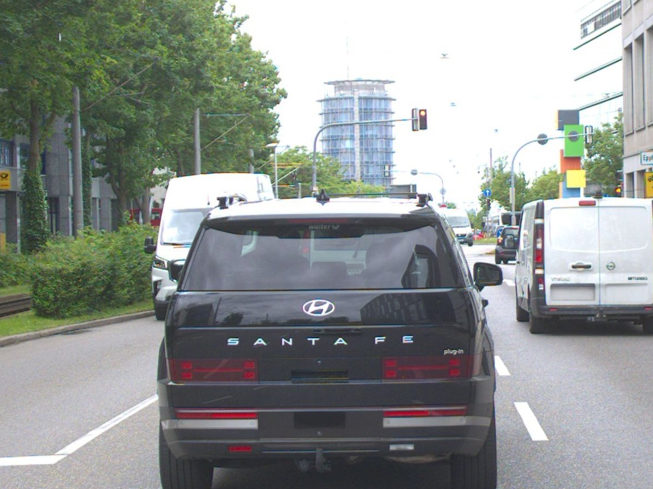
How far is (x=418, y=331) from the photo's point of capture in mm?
9622

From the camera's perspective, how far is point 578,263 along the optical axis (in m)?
26.2

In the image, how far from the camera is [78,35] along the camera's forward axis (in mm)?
50231

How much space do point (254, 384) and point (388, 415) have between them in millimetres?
692

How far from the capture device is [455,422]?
9671 mm

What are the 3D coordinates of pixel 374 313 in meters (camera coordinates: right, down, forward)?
(0.24, 0.34, 9.56)

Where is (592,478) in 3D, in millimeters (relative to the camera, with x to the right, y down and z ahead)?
(1636, 1433, 11764)

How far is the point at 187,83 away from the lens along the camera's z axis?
238 ft

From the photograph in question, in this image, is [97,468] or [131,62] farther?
[131,62]

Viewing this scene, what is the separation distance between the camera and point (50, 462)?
13.3 metres

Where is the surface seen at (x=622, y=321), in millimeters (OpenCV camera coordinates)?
(4029, 1044, 26046)

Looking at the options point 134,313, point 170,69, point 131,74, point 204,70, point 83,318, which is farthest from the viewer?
point 204,70

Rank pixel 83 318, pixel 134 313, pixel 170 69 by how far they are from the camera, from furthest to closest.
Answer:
pixel 170 69
pixel 134 313
pixel 83 318

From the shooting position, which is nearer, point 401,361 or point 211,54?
point 401,361

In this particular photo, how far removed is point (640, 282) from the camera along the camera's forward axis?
26.2m

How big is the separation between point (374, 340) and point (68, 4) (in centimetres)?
4085

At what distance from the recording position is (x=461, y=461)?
9.72 meters

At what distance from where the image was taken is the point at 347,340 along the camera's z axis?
9.57m

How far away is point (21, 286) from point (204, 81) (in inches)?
1029

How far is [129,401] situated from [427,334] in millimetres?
9122

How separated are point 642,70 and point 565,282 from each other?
2926 centimetres

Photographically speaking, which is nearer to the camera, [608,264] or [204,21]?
[608,264]

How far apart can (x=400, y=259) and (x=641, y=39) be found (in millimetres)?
45410
